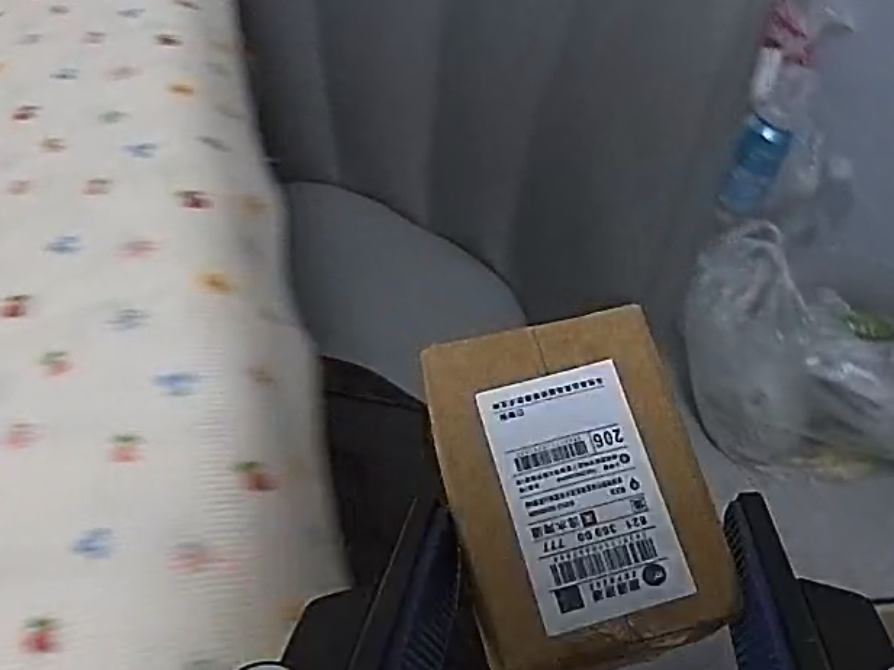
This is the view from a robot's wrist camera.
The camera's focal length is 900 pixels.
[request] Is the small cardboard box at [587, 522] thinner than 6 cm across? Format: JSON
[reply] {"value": true}
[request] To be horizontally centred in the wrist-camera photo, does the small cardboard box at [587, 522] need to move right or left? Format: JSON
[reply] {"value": "left"}
